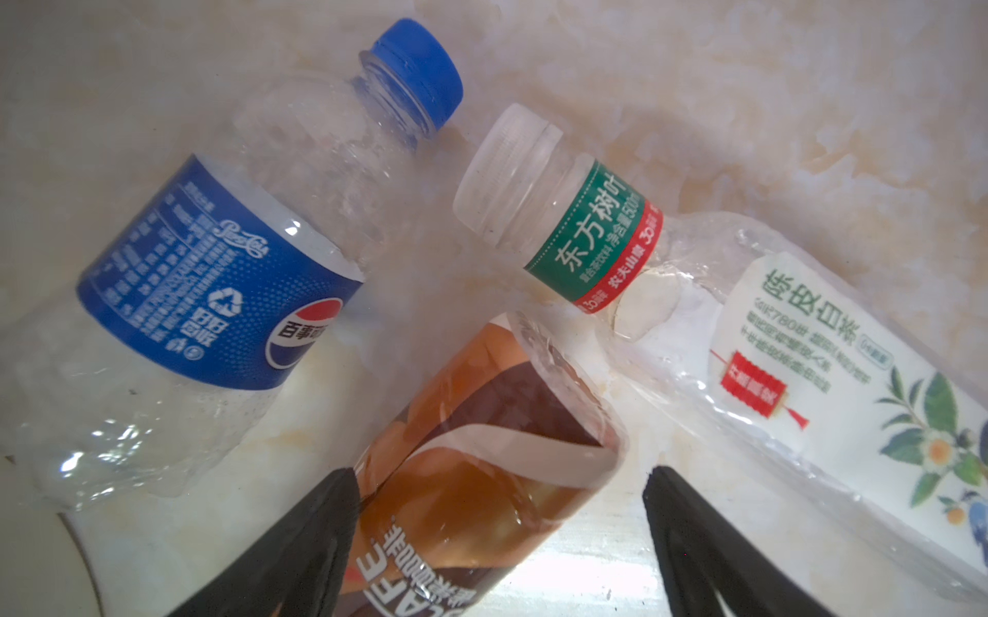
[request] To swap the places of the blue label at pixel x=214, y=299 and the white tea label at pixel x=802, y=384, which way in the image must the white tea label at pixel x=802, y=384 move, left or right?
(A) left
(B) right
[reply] A
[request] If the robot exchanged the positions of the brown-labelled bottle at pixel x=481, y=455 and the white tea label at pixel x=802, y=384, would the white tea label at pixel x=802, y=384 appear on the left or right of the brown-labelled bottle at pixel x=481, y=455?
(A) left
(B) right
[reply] A
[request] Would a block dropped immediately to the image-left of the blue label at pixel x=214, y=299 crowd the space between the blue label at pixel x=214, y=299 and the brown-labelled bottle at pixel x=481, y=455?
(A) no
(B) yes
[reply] A
